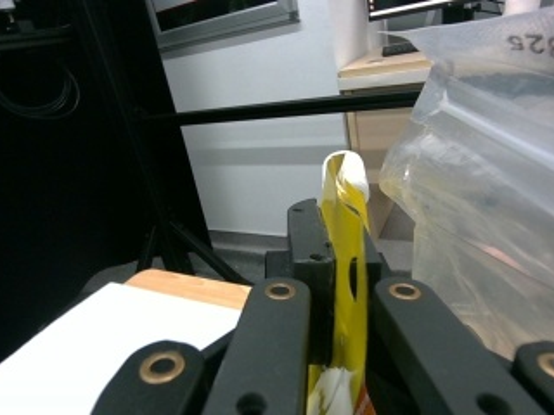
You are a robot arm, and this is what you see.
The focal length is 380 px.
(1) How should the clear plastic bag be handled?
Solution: Grip it gently and keep it away from sharp edges so it doesn't tear.
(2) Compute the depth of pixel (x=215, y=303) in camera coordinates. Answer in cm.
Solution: 46
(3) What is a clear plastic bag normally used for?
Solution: It is used to hold and protect things while keeping them visible.
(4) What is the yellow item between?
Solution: The gripper's dark fingers
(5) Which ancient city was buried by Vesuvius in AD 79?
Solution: Pompeii
